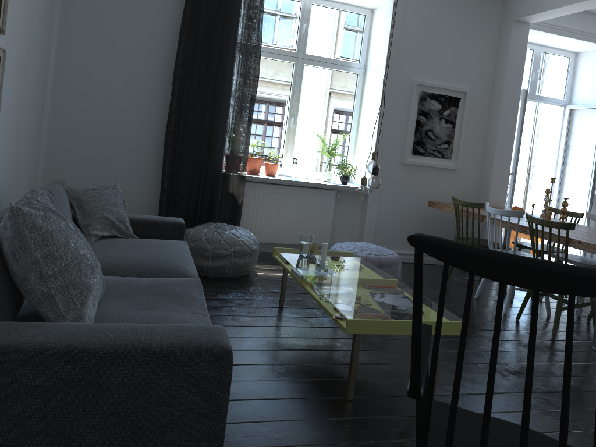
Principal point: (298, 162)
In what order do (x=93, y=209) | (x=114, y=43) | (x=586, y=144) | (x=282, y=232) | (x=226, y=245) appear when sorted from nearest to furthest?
1. (x=93, y=209)
2. (x=226, y=245)
3. (x=114, y=43)
4. (x=282, y=232)
5. (x=586, y=144)

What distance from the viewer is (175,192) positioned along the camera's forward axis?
4.67 m

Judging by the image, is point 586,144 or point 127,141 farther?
point 586,144

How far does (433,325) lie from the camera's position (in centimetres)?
236

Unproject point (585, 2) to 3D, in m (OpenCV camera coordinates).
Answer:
(2.62, -1.45, 4.66)

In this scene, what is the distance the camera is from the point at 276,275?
4.40 m

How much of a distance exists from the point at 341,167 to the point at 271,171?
0.76 meters

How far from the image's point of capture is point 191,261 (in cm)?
306

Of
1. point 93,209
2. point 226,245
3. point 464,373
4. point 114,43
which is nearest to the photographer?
point 464,373

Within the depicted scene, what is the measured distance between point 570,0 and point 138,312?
470 cm

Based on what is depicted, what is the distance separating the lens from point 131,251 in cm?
301

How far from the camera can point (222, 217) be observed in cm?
487

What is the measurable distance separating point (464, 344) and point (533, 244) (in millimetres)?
3314

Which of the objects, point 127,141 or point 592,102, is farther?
point 592,102

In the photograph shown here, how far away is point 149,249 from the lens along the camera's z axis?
10.1ft

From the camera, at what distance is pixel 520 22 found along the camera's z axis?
5561 millimetres

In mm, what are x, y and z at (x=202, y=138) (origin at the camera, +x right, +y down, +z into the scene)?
(-887, -219, 4749)

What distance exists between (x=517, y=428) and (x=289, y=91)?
4456 mm

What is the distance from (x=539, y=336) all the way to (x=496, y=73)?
122 inches

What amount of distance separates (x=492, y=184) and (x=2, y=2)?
4.80m

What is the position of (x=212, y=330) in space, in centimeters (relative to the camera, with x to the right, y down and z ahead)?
(-28, 55, 169)

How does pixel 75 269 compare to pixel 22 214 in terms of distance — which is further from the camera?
pixel 75 269

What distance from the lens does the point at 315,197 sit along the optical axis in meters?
5.27
